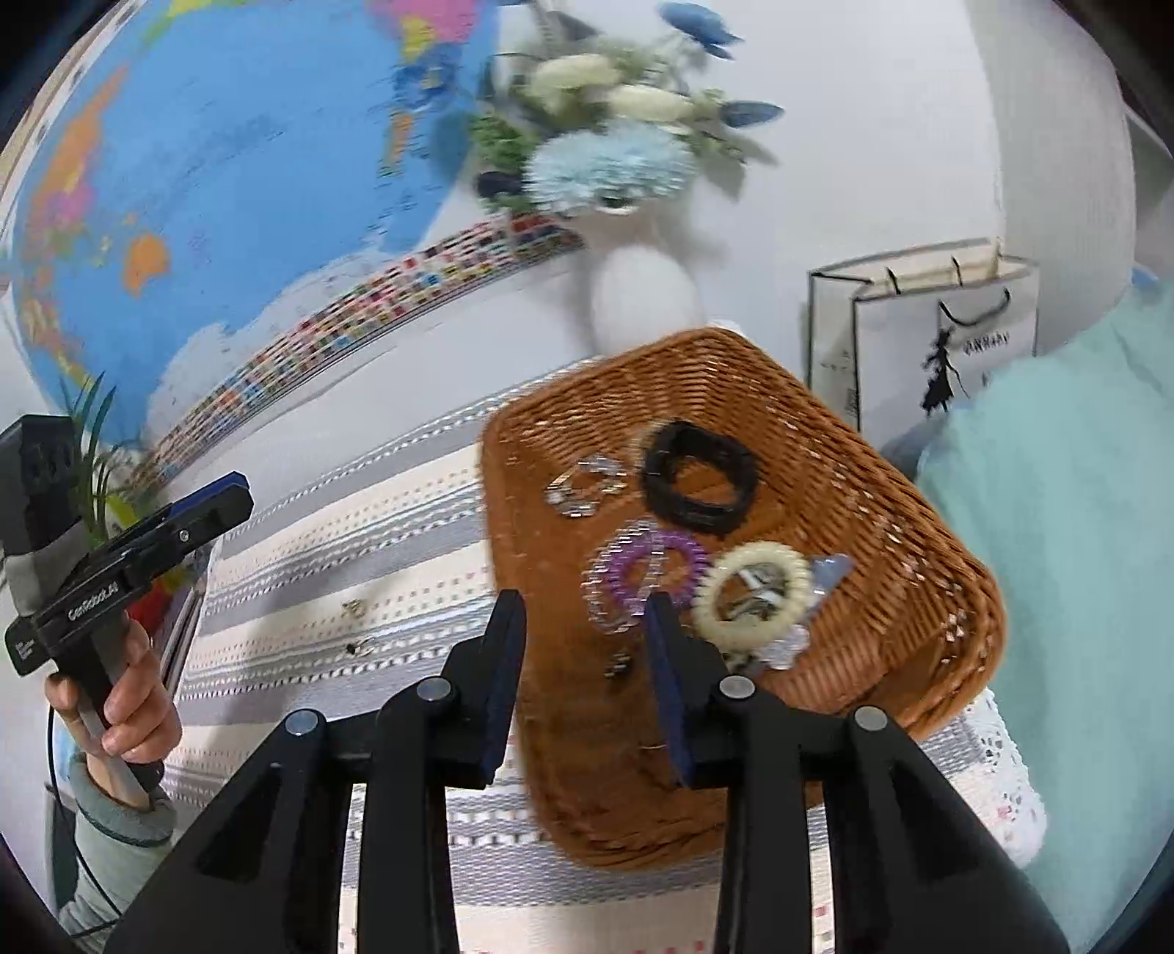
Going by the photo, to move the brown wicker basket at x=907, y=637 to where the cloth at x=373, y=561 is, would you go right or left?
left
Pretend the robot grabs the black scrunchie and brings it to the white paper bag at x=910, y=332. Does the gripper carry it left or right in the frame?
right
Is the brown wicker basket at x=907, y=637 farther from or closer to the camera than the cloth at x=373, y=561? State which.
closer
Is the black scrunchie narrow enough to go between the gripper's fingers at their full opening of 0.086 m? Yes or no?
yes
Up or down: where is the brown wicker basket at x=907, y=637 in the image relative to the white paper bag at x=910, y=332?
down
Which direction on screen, down or up, brings the cloth at x=373, y=561 to the white paper bag at x=910, y=332?
up
is the brown wicker basket at x=907, y=637 closer to the camera than the black scrunchie or farther? one word please
closer
Picture-wise, is the brown wicker basket at x=907, y=637 up or down from the black scrunchie?
down
